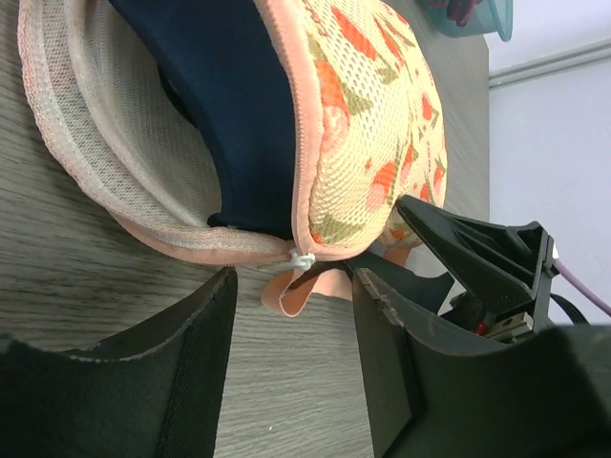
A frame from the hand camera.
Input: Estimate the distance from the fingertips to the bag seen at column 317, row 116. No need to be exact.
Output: 7 centimetres.
